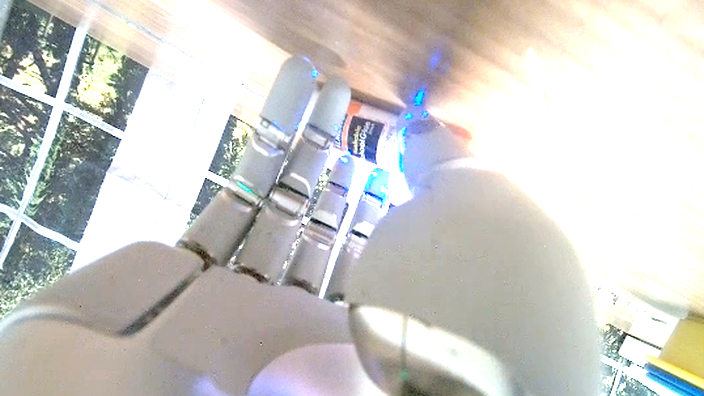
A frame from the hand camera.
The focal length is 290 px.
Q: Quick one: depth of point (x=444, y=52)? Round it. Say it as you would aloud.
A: ten centimetres
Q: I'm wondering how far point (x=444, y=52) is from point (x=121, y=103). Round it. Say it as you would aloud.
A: sixty-two centimetres
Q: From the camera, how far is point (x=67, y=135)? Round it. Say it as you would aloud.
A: fifty centimetres
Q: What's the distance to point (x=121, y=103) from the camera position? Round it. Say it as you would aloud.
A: fifty-one centimetres
